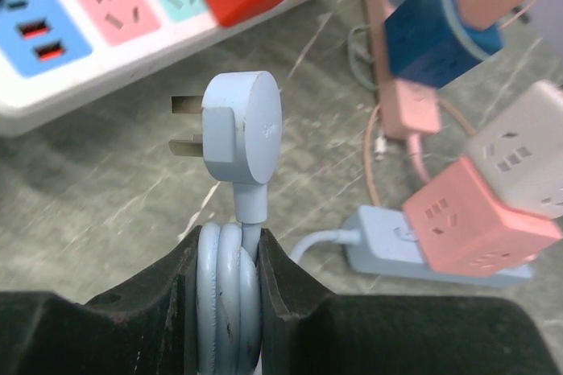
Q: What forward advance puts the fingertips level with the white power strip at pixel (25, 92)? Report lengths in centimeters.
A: The gripper's remaining advance to be level with the white power strip at pixel (25, 92) is 3.4 centimeters.
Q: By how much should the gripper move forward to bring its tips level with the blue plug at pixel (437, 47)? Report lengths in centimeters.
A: The axial distance from the jaws to the blue plug at pixel (437, 47) is 16.6 centimeters.
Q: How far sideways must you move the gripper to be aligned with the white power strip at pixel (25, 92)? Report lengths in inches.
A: The TCP must translate sideways to align with the white power strip at pixel (25, 92), by 3.1 inches left.
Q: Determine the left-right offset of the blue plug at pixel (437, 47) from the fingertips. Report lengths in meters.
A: The lateral move that lines the hand up with the blue plug at pixel (437, 47) is 0.147 meters right.
